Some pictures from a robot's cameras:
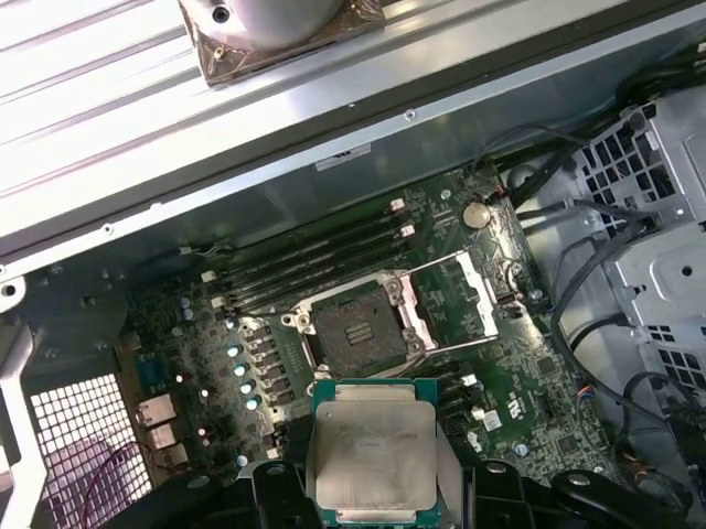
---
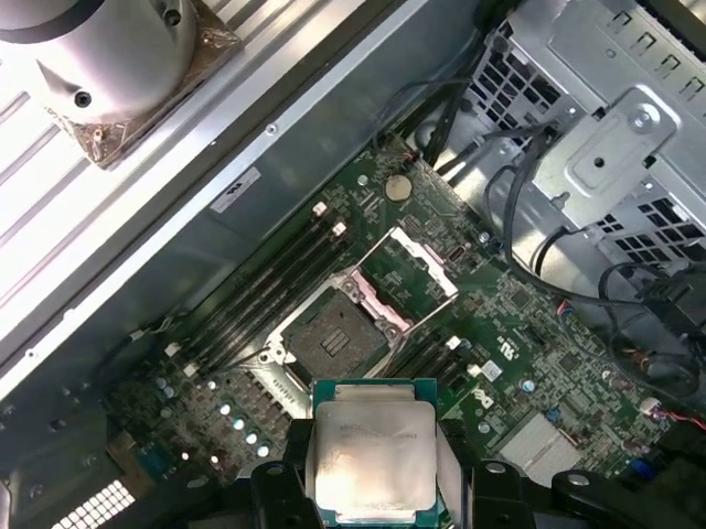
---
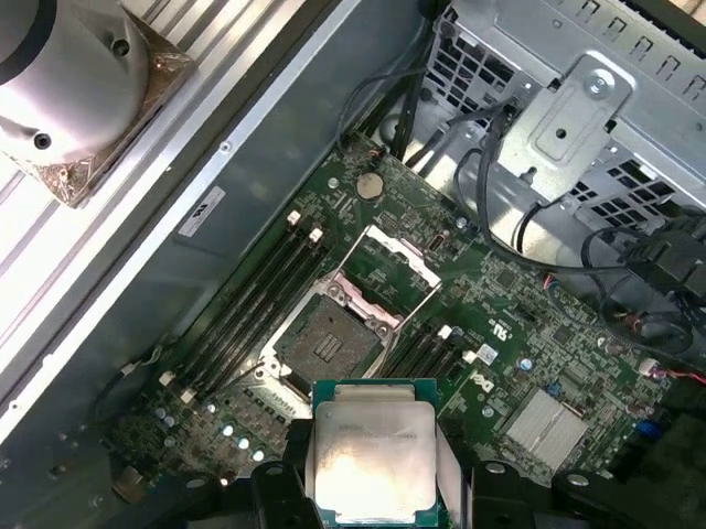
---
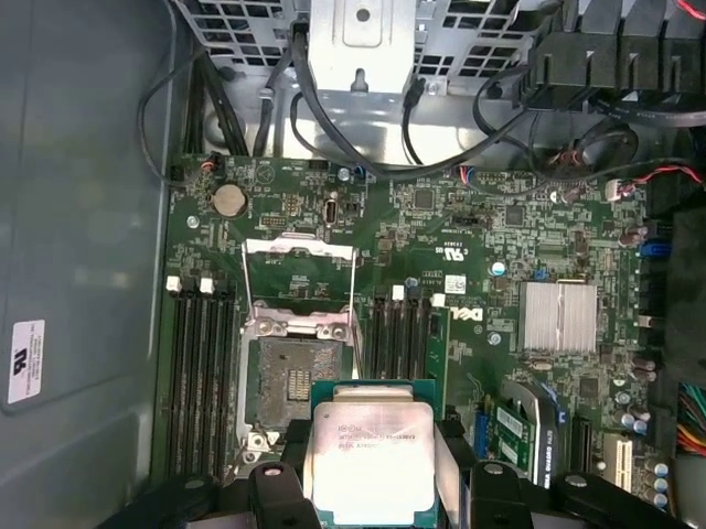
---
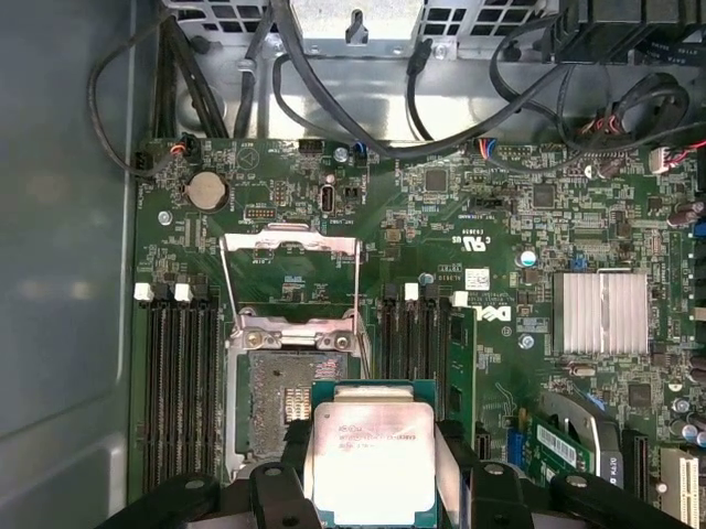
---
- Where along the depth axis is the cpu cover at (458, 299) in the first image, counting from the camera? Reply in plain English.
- I'd estimate 32.8 cm.
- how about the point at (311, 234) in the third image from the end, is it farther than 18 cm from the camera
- Yes.
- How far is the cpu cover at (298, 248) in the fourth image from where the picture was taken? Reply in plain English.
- 27.3 cm from the camera.
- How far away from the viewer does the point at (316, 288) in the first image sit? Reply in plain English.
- It's 33.0 cm away.
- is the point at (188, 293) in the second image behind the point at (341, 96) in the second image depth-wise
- Yes.
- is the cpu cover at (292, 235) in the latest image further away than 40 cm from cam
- No.
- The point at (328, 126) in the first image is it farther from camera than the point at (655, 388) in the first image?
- No.
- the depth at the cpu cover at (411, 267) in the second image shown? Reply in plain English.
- 32.9 cm from the camera.
